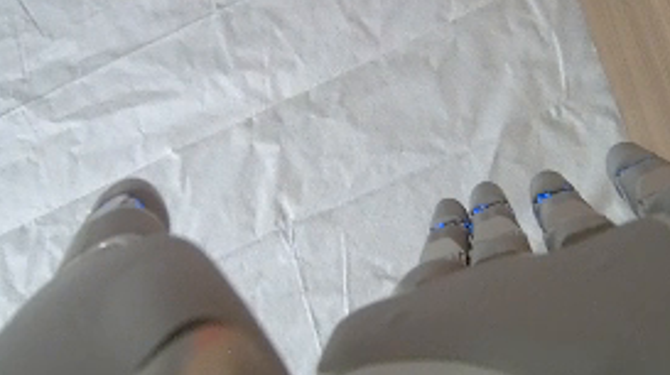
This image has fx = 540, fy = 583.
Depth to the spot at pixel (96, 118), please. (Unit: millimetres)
Estimated at 625 mm.
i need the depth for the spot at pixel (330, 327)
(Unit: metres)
Roughly 0.549 m from the viewpoint.
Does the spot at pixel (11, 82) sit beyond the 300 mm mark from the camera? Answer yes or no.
Yes.
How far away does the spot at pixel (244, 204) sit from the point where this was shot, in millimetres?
Somewhere near 575 mm.
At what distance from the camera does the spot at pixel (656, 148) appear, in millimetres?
Around 420 mm.
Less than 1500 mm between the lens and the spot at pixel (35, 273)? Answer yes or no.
Yes.
